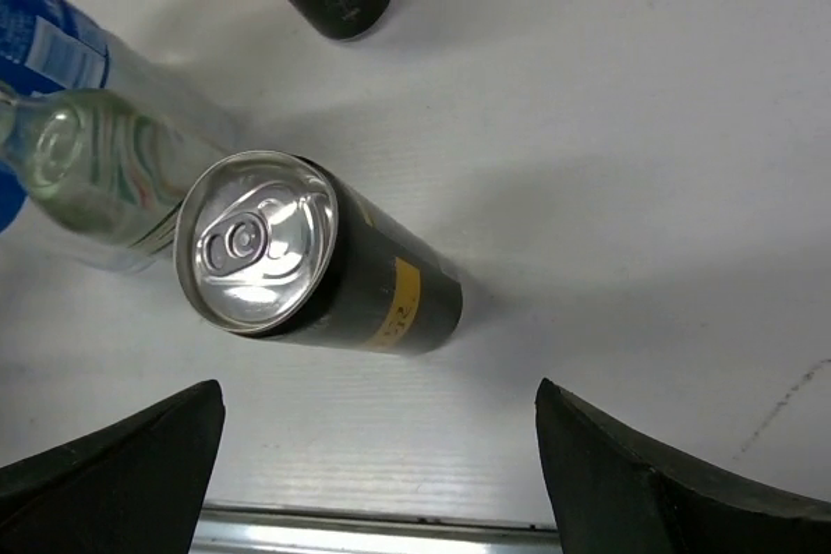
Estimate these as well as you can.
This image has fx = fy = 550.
Query: How far the fingers are from the can at (287, 257) (centimetres)? Number only.
Result: 4.6
